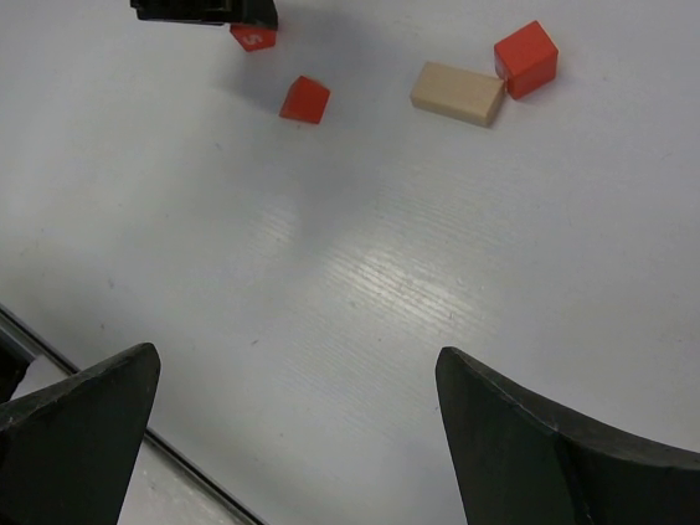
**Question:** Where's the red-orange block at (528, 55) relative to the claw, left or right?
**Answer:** Right

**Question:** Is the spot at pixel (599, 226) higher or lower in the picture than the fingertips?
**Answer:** Higher

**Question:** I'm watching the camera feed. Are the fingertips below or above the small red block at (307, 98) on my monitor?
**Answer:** Below

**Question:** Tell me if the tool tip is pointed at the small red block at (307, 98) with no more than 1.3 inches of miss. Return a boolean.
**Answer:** False

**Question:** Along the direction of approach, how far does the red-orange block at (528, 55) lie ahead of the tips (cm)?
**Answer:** 22.9 centimetres

